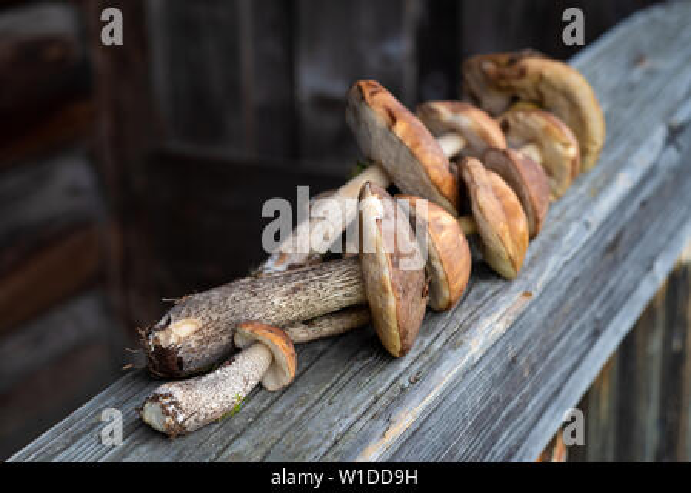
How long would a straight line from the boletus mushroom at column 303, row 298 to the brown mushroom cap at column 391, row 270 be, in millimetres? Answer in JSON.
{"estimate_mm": 57}

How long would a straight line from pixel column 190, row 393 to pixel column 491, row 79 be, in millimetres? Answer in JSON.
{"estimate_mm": 329}

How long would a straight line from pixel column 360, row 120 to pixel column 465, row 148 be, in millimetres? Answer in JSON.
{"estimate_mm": 85}

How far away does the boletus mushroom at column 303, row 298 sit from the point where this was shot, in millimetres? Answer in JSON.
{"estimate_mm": 574}

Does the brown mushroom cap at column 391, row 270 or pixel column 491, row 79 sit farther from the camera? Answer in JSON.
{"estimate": "pixel column 491, row 79"}

